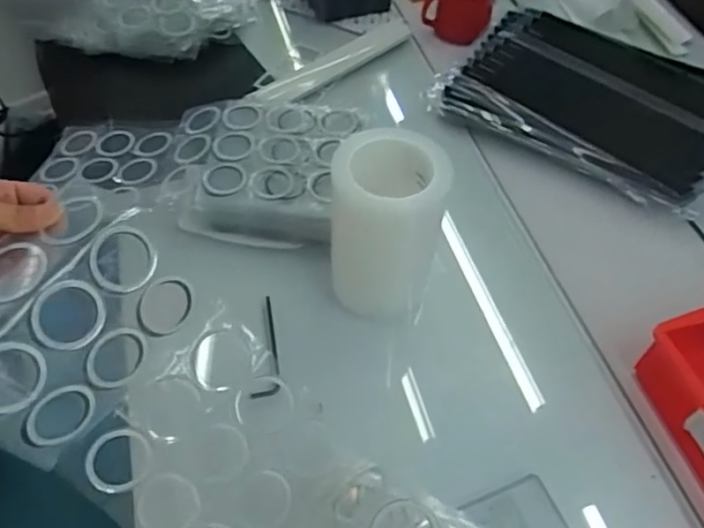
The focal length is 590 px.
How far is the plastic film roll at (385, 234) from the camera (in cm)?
63.9
